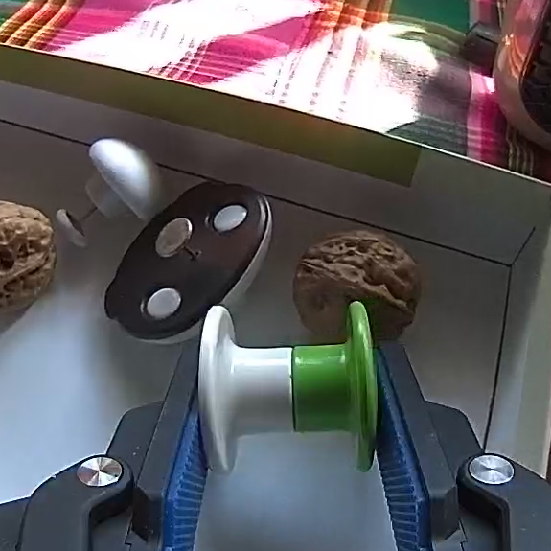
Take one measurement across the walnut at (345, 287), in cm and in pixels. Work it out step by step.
Physical span ≈ 3.0 cm
Edge pixels: (291, 289), (421, 285)
Span in pixels = √((421 − 291)² + (289 − 285)²) = 130 px
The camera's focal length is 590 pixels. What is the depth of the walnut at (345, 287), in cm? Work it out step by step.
Depth = focal length × physical span ÷ span in pixels = 590 × 3.0 ÷ 130 = 13.6 cm
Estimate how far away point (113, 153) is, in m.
0.146
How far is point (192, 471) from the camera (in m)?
0.088
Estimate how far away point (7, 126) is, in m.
0.185
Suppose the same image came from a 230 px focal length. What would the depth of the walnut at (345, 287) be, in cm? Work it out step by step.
Depth = focal length × physical span ÷ span in pixels = 230 × 3.0 ÷ 130 = 5.3 cm
